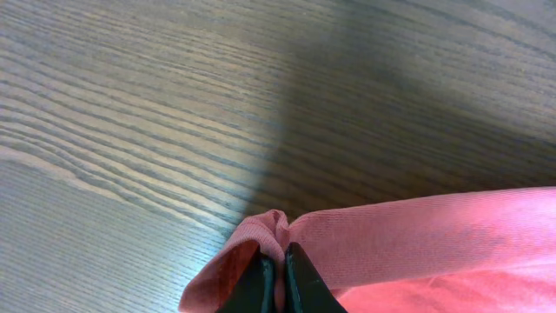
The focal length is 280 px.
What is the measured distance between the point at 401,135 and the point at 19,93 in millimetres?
298

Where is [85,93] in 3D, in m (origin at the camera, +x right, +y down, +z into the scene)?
(-0.153, -0.050, 0.219)

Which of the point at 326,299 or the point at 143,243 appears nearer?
the point at 326,299

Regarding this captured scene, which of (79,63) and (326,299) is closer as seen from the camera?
(326,299)

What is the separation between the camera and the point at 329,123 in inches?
8.07

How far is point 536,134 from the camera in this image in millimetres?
195

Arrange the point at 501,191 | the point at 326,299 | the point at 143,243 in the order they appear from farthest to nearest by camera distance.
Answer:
the point at 143,243 > the point at 501,191 > the point at 326,299

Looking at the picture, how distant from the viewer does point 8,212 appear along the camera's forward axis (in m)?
0.224

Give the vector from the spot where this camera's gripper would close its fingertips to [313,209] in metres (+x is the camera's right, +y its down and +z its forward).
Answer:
(0.025, 0.004, 0.111)

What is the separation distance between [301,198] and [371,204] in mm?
49

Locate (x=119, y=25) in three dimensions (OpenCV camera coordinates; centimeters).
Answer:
(-12.5, -10.2, 21.7)

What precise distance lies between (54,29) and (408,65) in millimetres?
275

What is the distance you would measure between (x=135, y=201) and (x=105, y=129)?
0.200ft

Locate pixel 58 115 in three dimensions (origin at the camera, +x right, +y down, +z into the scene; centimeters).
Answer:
(-17.5, -3.3, 22.1)

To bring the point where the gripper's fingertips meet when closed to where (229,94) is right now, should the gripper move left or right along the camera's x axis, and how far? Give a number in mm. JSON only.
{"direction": "left", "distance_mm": 37}

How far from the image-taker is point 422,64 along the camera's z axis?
0.658 ft

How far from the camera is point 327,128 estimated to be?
0.673 ft

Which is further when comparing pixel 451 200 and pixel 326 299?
pixel 451 200

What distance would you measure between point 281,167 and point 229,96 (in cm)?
6.5

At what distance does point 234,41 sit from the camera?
0.210 metres

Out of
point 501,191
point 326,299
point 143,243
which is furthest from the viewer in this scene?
point 143,243

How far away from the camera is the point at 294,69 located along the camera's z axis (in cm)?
20.7

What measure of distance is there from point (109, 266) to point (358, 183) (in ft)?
0.659

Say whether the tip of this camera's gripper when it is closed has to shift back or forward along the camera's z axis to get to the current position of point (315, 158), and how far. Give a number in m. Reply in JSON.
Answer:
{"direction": "forward", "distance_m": 0.110}

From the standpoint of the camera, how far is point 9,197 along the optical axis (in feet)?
0.735

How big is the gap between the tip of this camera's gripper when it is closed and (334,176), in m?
0.118

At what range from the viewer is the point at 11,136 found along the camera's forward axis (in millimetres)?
224
